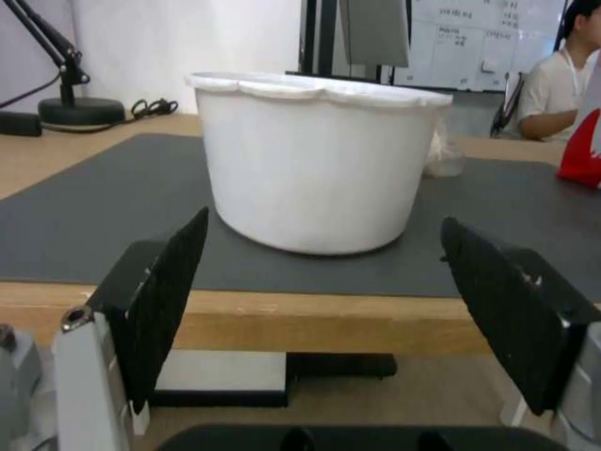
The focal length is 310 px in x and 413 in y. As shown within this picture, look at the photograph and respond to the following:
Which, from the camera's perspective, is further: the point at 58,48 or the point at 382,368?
the point at 382,368

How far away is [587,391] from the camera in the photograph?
0.240 ft

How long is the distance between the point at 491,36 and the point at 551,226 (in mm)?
3115

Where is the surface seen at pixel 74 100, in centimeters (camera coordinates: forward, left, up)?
(60.8, 45.6, 18.9)

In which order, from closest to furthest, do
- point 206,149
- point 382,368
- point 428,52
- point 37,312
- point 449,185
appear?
point 37,312 < point 206,149 < point 449,185 < point 382,368 < point 428,52

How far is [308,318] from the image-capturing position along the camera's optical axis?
18.9 cm

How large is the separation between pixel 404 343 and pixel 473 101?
3.458m

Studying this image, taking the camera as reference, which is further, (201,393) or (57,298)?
(201,393)

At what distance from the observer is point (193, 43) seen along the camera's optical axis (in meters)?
0.747

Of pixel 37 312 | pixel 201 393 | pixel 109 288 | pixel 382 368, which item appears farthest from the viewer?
pixel 382 368

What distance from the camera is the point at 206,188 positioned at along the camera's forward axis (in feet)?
1.141

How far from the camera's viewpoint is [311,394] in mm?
1175

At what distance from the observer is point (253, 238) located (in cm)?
24.8

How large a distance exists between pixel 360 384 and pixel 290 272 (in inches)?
44.51

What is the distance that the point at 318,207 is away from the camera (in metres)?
0.225

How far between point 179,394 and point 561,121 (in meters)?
2.146

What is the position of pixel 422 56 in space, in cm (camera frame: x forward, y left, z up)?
(275.2, -111.3, 115.2)

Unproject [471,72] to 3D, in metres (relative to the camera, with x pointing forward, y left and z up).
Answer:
(2.826, -1.596, 1.071)

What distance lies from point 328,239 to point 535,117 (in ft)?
6.866

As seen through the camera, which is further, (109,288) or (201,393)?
(201,393)

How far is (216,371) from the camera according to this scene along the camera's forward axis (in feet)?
3.474

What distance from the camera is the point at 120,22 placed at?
725mm

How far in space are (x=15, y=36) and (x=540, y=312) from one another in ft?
3.264
